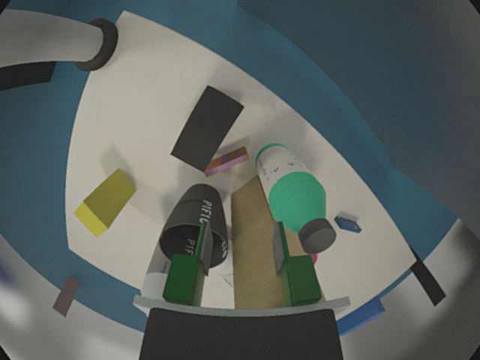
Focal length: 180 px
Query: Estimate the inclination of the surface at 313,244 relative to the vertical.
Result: 90°
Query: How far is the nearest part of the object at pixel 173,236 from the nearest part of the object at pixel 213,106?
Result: 1.8 inches
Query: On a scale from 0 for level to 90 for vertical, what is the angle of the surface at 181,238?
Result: 85°
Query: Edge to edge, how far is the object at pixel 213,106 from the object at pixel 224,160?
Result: 0.5 inches
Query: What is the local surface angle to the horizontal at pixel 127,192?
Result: 90°
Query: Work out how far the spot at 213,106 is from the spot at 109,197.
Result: 8.0 inches
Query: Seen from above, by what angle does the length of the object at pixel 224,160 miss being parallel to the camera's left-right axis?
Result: 24°
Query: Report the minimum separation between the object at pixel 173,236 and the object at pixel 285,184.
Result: 2.5 inches
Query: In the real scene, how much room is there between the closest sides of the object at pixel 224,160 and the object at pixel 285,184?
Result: 0.7 inches
